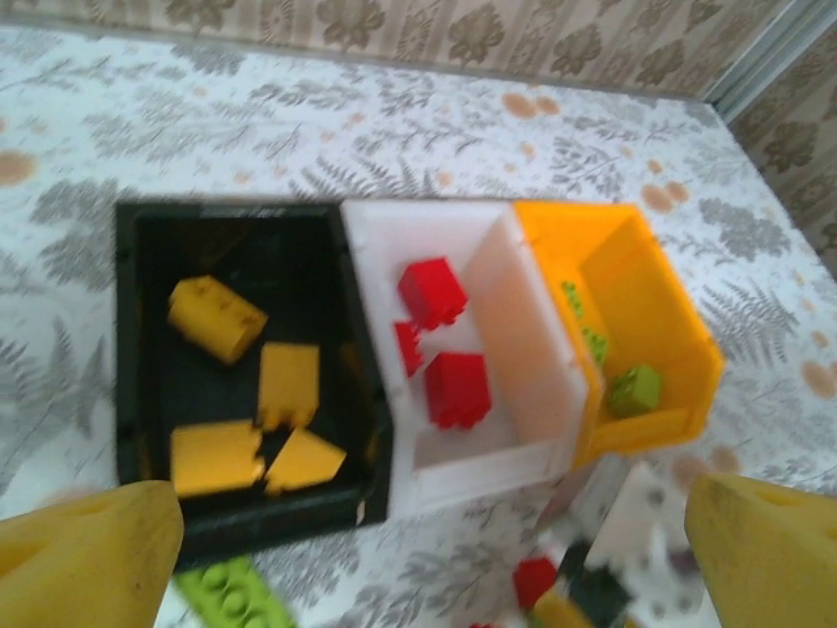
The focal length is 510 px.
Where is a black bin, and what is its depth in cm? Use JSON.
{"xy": [283, 255], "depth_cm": 32.4}
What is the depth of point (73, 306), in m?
0.303
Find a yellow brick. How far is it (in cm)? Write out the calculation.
Pixel: (309, 461)
Edges: (278, 453), (324, 482)
Apparent size = √((324 − 278)² + (482 − 453)²) = 54 px
Actual size ≈ 2.8 cm
Distance = focal length × actual size / apparent size = 510 × 2.8 / 54 = 26.4 cm
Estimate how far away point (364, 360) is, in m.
0.262
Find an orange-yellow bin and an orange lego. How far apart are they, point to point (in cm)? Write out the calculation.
Orange-yellow bin: pixel (599, 247), depth ≈ 42.9 cm
Orange lego: pixel (211, 314), depth ≈ 29.1 cm
Difference across the image ≈ 27.6 cm
Depth difference = 42.9 − 29.1 = 13.8 cm
Total distance = √(difference across the image² + depth difference²) = √(27.6² + 13.8²) = 30.9 cm
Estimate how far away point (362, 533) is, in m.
0.295
